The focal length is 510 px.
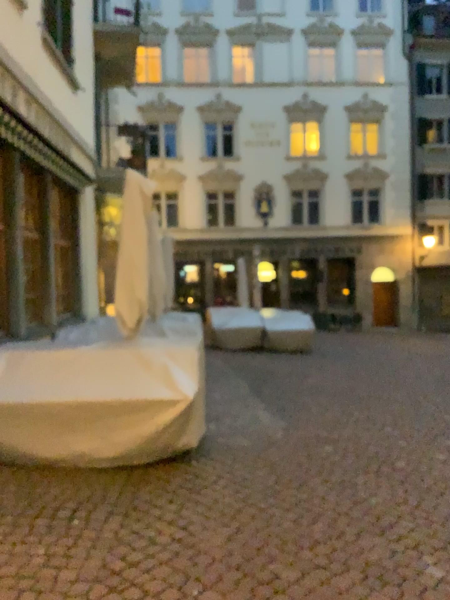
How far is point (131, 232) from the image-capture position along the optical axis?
434cm

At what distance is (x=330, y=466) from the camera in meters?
4.13

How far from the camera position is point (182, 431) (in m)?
3.96

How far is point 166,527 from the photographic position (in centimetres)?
297

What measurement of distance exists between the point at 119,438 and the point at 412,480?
7.43 feet

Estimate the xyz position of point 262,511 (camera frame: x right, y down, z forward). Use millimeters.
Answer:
(246, 1393, 3248)

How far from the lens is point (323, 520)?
3164 mm

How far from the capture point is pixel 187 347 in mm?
4270

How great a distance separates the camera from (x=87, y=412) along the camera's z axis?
3834 millimetres

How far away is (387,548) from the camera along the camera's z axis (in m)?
2.85

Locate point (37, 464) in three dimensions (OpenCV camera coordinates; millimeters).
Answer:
(-1423, 1302, 3869)

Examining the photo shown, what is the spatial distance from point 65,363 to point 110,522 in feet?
4.76

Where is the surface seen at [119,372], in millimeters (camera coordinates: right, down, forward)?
(-824, 625, 4000)

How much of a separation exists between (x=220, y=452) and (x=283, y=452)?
1.82ft

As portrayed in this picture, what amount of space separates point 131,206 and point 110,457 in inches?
80.2

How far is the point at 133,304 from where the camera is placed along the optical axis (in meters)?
4.39
